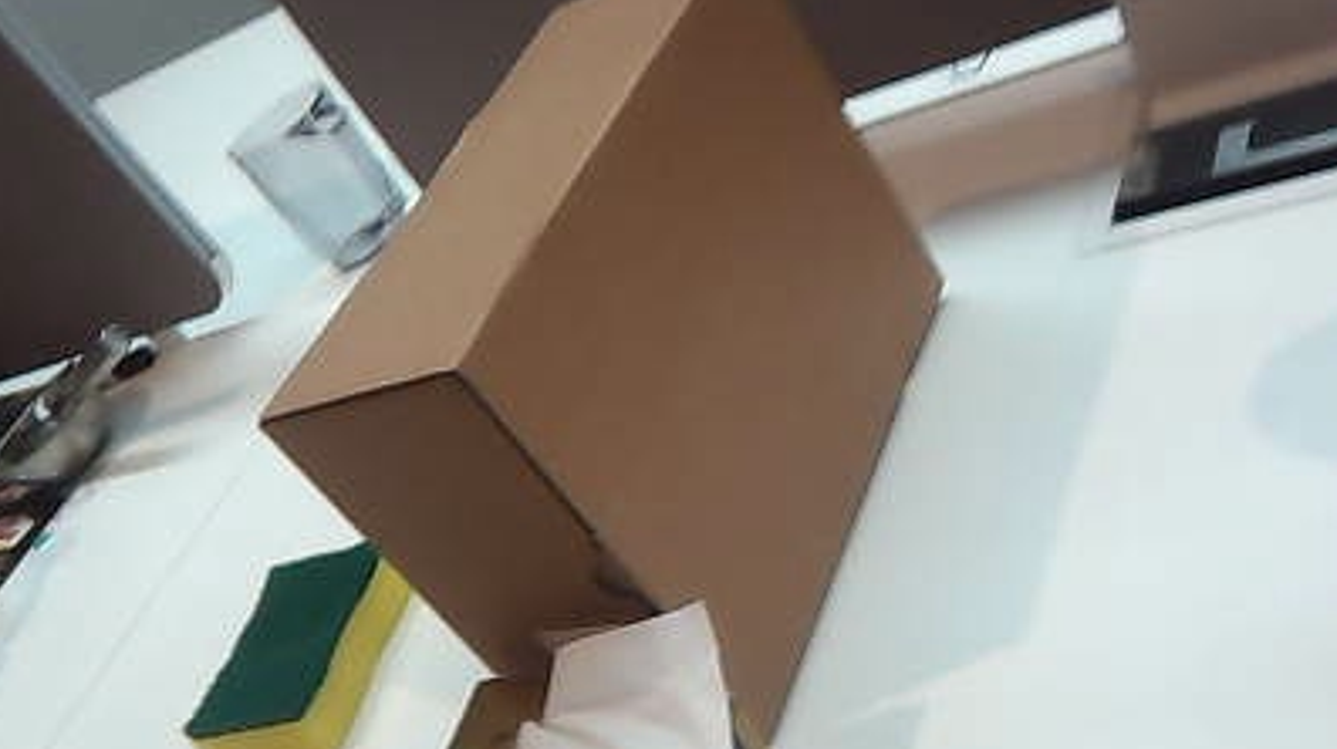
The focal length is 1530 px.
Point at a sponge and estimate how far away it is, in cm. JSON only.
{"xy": [281, 706], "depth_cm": 63.4}
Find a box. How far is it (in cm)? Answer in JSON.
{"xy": [606, 393], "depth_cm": 45.7}
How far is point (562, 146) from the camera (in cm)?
48.3
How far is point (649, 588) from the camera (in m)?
0.461
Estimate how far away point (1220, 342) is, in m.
0.523
